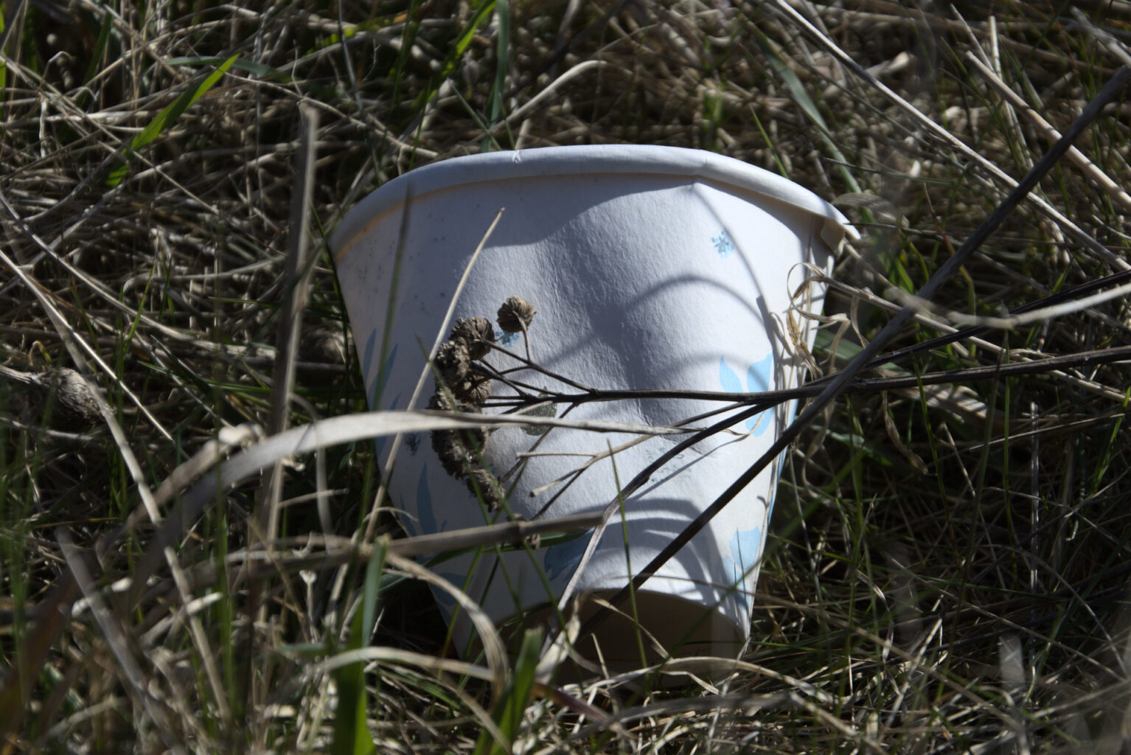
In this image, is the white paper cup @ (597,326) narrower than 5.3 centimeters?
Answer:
No
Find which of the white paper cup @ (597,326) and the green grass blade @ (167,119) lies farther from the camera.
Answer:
The green grass blade, it's more distant.
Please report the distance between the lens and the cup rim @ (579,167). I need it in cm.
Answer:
About 18.8 centimeters from the camera.
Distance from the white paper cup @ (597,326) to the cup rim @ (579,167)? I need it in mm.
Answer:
approx 24 millimeters
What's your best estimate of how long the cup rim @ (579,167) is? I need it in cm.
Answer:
7.4 centimeters, roughly.
